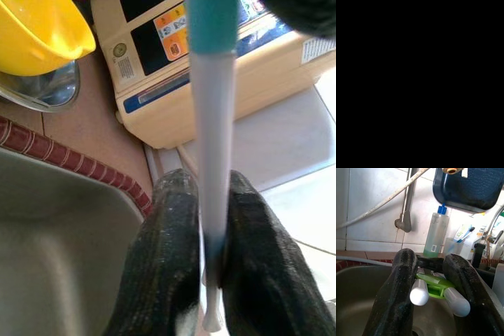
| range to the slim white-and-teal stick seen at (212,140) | 5.6 cm |
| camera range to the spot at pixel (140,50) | 33.8 cm |
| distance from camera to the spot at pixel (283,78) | 33.5 cm |
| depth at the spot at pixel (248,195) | 7.3 cm |
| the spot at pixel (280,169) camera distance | 41.7 cm |
